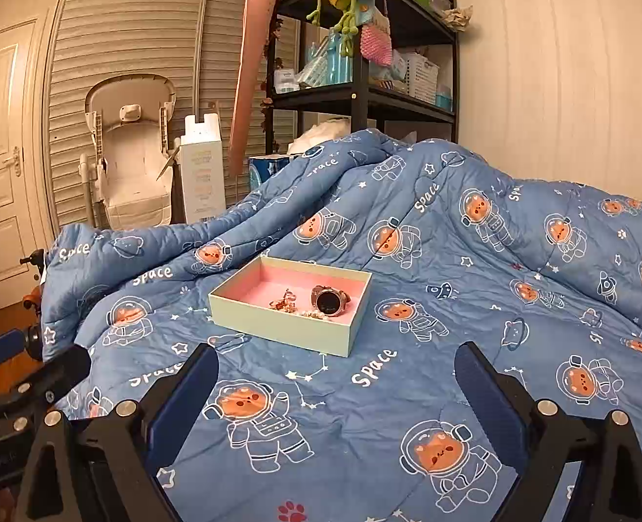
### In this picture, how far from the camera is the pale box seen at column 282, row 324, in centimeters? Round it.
36 cm

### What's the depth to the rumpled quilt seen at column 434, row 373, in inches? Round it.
12 in

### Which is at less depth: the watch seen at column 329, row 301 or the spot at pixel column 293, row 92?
the watch seen at column 329, row 301

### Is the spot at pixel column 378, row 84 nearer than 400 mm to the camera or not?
no

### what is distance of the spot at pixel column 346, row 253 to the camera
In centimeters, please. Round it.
56 cm

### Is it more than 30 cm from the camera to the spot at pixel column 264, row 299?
yes

